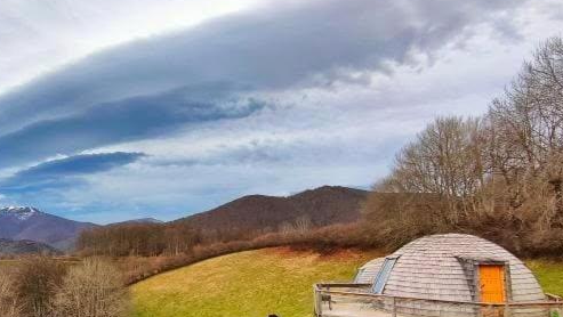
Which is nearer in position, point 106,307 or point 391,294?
point 391,294

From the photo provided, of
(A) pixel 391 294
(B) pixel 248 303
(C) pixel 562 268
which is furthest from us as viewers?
(B) pixel 248 303

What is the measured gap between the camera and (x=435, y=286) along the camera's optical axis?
2188 centimetres

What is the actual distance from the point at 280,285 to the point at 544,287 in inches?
1403

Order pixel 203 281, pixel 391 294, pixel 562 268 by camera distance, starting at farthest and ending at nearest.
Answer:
1. pixel 203 281
2. pixel 562 268
3. pixel 391 294

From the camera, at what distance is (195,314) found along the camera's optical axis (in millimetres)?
63988

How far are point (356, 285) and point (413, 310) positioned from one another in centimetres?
741

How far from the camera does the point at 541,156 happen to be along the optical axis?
196 feet

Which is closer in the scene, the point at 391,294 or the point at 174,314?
the point at 391,294

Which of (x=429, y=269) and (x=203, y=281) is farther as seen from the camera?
(x=203, y=281)

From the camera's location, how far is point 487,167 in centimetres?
7567

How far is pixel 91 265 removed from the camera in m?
70.7

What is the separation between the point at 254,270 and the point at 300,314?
3254 centimetres

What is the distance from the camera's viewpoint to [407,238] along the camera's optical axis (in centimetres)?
7793

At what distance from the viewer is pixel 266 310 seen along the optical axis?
190 feet

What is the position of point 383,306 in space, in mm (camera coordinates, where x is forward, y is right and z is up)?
(23141, 4895, -7372)

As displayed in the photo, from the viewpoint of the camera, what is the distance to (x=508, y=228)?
212ft

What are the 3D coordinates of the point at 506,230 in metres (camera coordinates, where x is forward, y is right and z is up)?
(64.33, 28.80, -9.72)

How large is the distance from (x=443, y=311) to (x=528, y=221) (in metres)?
46.1

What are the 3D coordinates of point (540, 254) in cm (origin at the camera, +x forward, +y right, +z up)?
(5556, 2850, -1104)

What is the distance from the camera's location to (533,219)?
58.9 metres

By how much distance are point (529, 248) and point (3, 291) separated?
212 feet

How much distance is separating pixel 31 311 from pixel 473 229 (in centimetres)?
6946
